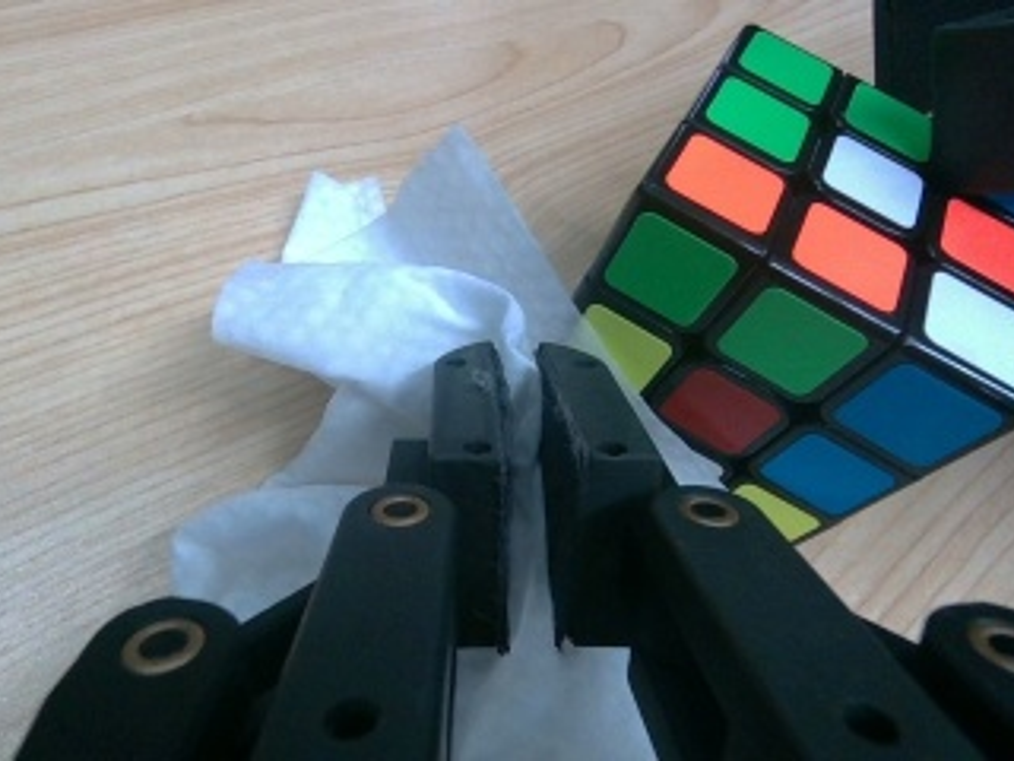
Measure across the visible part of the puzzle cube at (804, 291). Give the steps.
Actual size ~ 5.9 cm
Endpoints: (641, 181), (1008, 430)
Apparent size = sqrt((1008 - 641)**2 + (430 - 181)**2) = 443 px
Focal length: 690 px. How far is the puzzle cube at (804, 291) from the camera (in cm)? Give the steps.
Depth = focal length * actual size / apparent size = 690 * 5.9 / 443 = 9.2 cm
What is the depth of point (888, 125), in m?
0.111
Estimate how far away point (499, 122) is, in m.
0.179
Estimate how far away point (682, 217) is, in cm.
9.5
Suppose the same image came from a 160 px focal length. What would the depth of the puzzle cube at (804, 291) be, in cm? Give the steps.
Depth = focal length * actual size / apparent size = 160 * 5.9 / 443 = 2.1 cm
